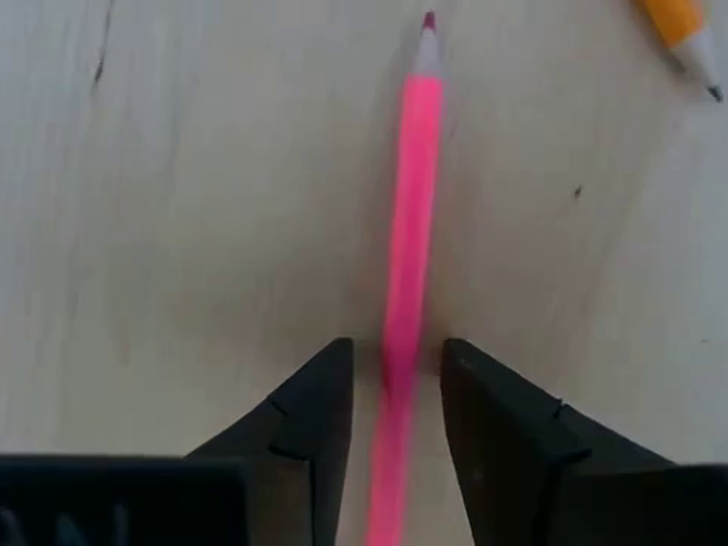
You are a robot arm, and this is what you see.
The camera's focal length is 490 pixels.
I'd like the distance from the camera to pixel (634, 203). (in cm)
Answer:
I'd estimate 10.4cm.
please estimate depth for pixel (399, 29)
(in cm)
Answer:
Somewhere near 9.7cm.
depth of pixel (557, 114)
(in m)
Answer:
About 0.101m.
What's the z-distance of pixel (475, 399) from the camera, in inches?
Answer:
That's 3.2in.
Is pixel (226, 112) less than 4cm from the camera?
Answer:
no
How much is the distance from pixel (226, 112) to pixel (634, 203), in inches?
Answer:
The distance is about 3.4in.
